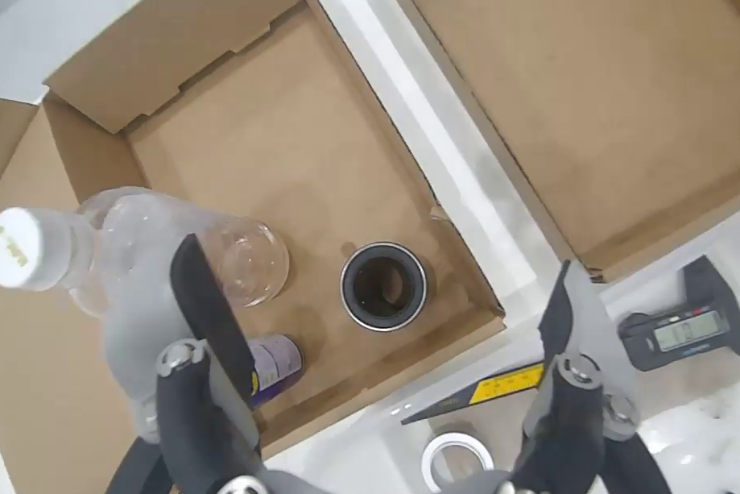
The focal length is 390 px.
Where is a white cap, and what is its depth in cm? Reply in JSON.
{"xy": [26, 245], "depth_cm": 13.0}
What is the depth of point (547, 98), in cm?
27.5
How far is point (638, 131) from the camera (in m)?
0.262
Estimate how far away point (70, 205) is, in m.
0.276
